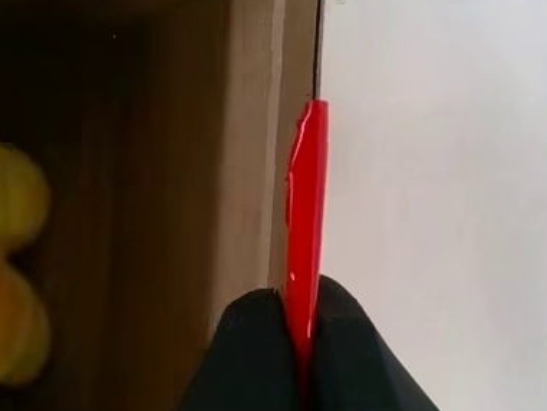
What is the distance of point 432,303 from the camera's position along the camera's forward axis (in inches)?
7.55

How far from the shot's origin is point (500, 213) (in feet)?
0.63

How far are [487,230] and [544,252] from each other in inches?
0.79

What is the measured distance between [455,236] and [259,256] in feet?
0.30

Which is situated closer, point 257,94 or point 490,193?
point 257,94

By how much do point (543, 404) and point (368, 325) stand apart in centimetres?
14.9

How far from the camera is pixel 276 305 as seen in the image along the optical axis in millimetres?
77

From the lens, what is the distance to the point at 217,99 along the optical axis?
0.15 metres

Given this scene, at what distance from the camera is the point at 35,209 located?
157mm

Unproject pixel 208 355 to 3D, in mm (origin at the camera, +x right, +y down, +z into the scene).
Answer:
(-8, 18, 67)

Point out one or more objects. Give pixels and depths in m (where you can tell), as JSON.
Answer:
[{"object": "red tape", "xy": [305, 201]}, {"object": "box", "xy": [244, 130], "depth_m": 0.137}]

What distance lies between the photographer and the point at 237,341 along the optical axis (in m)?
0.07

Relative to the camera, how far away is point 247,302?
7.7 centimetres

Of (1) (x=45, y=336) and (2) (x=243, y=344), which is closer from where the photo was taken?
(2) (x=243, y=344)

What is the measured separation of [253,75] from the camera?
0.442 feet

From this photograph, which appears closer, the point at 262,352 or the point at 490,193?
the point at 262,352

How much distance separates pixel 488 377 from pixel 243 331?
147 millimetres

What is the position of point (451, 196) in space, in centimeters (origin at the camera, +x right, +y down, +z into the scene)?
(6.0, -0.3, 19.4)
